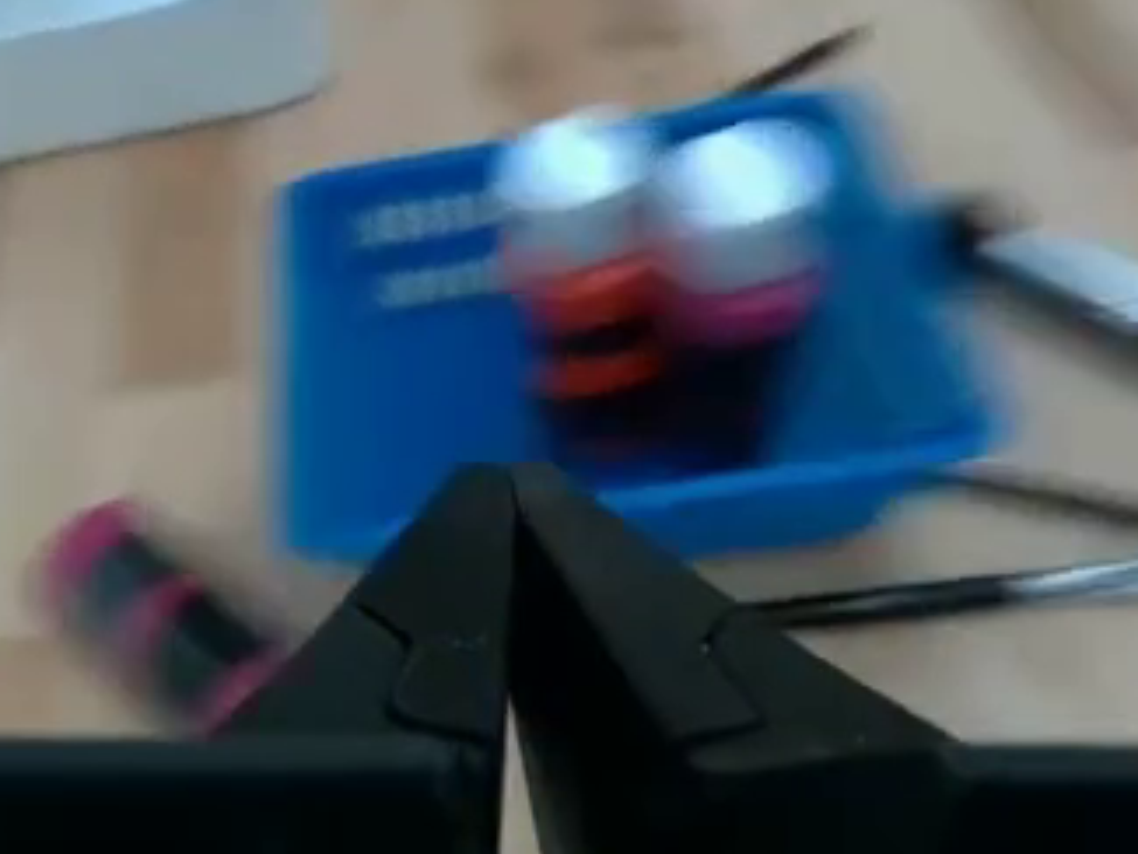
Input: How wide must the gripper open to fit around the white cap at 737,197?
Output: About 1.4 in.
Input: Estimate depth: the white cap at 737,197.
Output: About 9.0 in.
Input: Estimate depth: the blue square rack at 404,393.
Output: About 13.1 in.
